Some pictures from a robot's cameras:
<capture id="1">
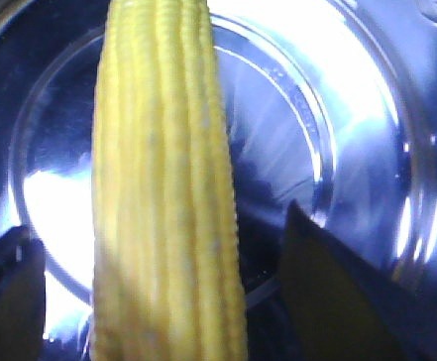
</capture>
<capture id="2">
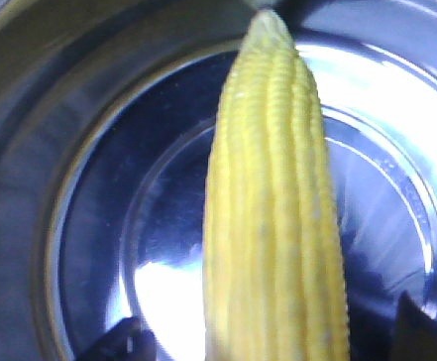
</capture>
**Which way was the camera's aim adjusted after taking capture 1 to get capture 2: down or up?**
Up

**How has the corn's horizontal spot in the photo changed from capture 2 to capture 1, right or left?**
Left

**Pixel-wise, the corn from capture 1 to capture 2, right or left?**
Right

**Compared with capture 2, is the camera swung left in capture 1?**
No

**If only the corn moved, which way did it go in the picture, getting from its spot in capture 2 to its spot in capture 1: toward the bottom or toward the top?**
Toward the top

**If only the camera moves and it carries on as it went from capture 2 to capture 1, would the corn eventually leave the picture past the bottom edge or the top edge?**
The top edge

